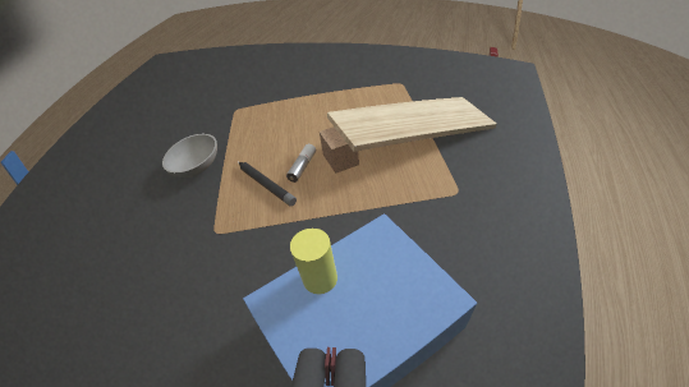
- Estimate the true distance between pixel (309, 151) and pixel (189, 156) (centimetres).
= 21.4
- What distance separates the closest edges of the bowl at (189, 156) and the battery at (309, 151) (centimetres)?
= 12.7
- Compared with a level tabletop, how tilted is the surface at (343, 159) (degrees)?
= 90
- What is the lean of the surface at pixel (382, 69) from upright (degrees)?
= 90
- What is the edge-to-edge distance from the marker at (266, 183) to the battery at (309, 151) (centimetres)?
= 1.8
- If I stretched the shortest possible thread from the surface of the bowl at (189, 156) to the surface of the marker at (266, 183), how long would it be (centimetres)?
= 3.9
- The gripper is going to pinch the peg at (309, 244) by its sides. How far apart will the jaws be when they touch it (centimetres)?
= 3.2
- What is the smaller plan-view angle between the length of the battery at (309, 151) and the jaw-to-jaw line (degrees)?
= 72
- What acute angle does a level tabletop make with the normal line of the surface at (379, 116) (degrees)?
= 80
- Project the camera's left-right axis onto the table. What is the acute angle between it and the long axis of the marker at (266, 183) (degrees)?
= 44
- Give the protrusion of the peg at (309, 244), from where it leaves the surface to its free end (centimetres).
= 5.4
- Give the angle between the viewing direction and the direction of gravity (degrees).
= 45
